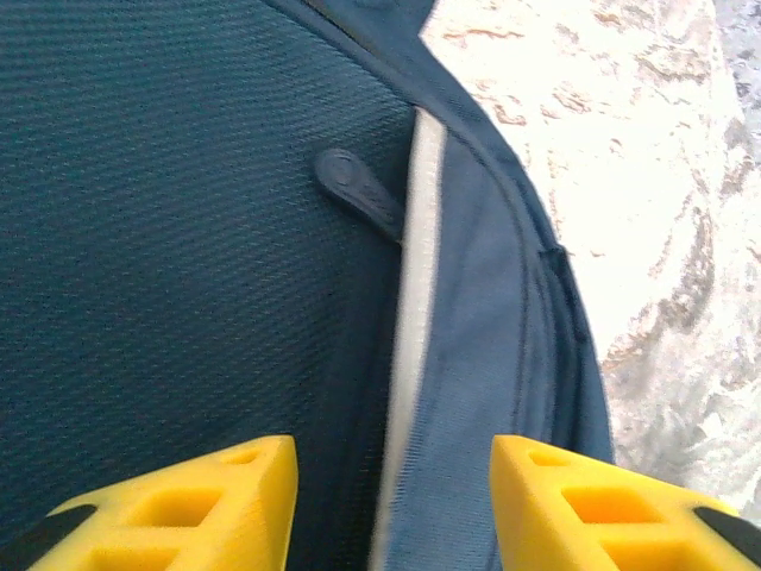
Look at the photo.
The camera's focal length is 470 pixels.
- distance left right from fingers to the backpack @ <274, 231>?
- 0.028 meters to the left.
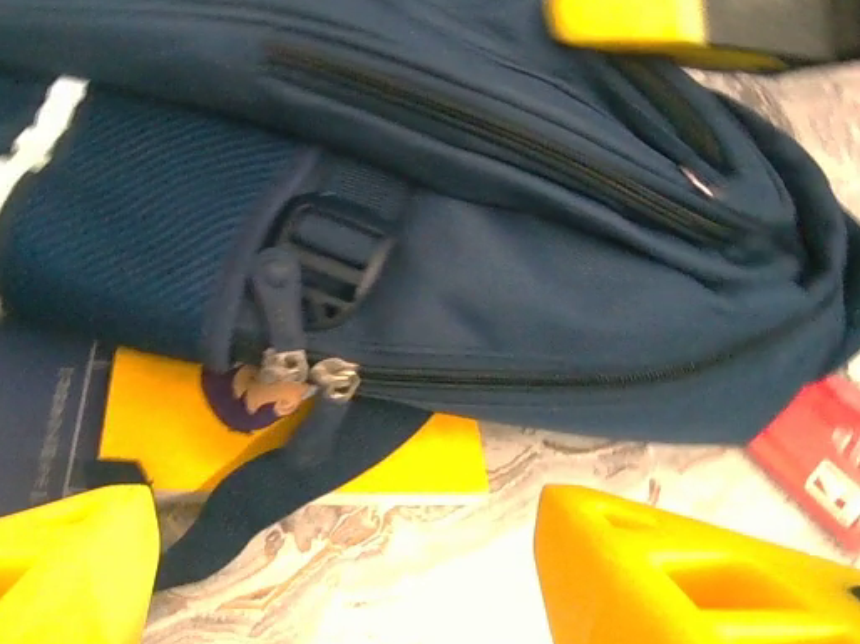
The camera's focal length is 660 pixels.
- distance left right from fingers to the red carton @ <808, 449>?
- 0.214 meters to the right.
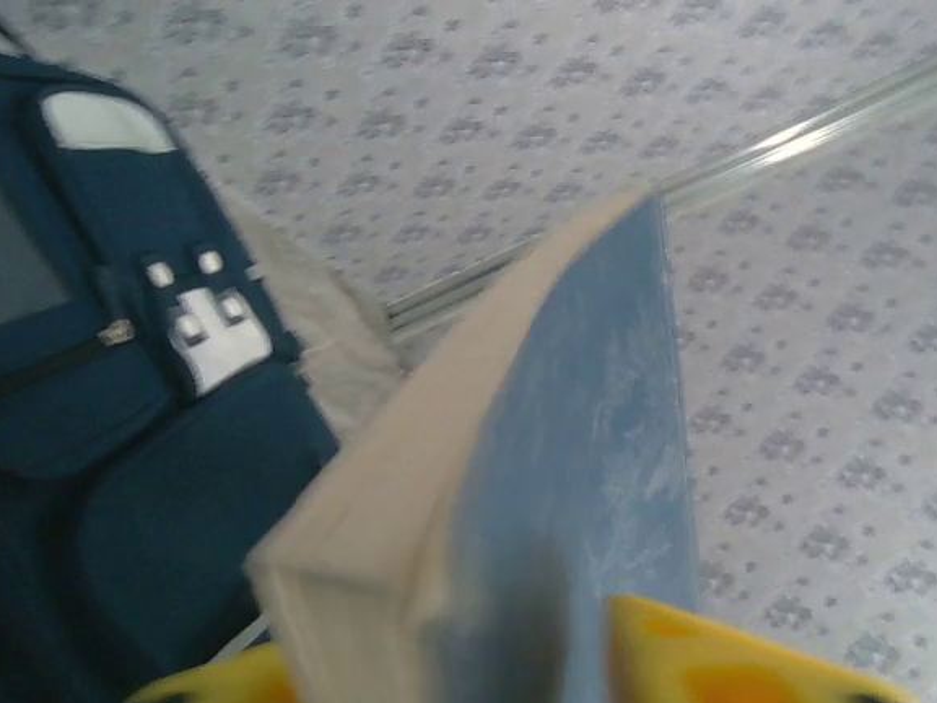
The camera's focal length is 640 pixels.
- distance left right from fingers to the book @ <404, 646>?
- 0.010 meters to the left.
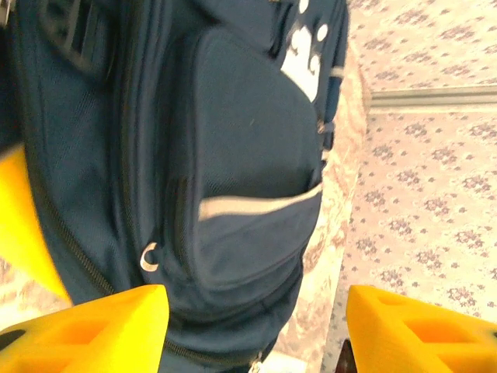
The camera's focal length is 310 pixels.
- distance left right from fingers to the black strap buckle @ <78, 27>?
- 0.080 meters to the left.
